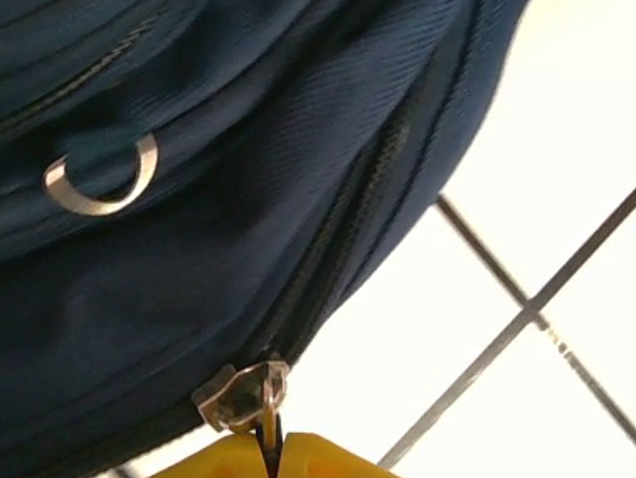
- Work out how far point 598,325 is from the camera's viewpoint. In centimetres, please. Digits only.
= 18.2
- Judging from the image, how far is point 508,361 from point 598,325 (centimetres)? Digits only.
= 2.8
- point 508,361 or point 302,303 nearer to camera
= point 302,303
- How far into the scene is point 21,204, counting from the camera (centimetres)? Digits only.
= 11.9
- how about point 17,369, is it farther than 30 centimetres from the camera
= No
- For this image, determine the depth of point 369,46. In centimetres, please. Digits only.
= 13.6
